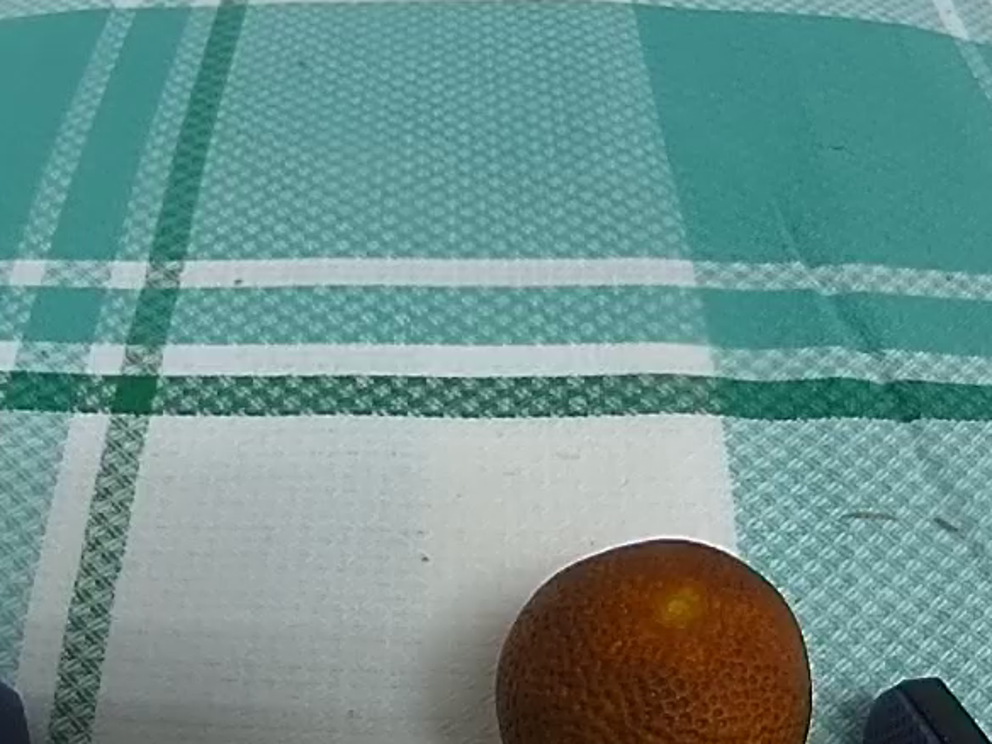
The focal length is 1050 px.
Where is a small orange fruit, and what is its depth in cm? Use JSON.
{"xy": [651, 675], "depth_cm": 9.0}
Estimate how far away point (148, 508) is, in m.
0.129
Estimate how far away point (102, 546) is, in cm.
12.6
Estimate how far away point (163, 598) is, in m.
0.122
